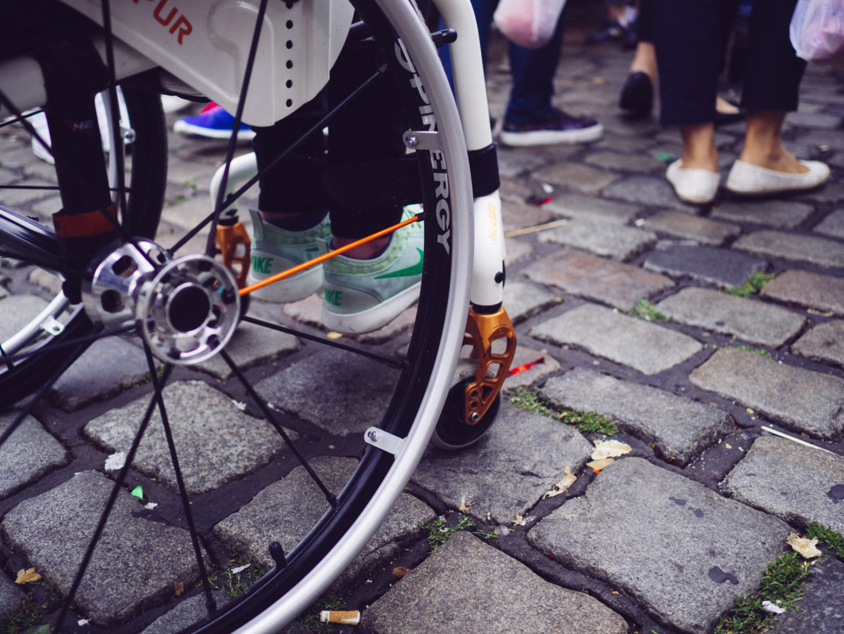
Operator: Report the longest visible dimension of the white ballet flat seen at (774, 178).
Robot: about 0.20 m
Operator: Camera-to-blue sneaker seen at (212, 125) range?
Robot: about 2.45 m
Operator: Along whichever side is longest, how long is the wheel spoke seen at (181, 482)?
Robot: about 0.29 m
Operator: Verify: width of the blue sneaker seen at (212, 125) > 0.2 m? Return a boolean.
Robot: false
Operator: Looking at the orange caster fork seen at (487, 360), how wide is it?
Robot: about 0.05 m
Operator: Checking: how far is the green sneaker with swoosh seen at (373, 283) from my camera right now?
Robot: about 1.34 m
